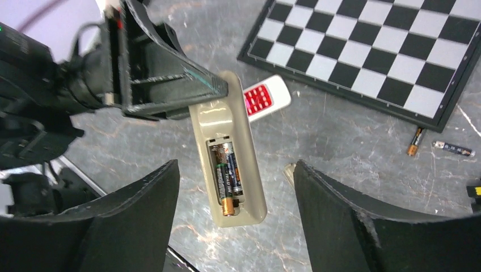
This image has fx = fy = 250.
Please estimate the fingertips' distance from the chessboard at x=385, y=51.
A: 20 inches B: 13 inches
B: 13 inches
Would moving the gripper 20 inches in its pointing direction leave it still before the red-and-white remote?
A: No B: Yes
A: No
How far do the arm's fingertips sit from the beige remote control?
A: 5 inches B: 22 inches C: 10 inches D: 2 inches
D: 2 inches
Left of the end effector or right of it, where's the red-and-white remote?
A: right B: left
A: right
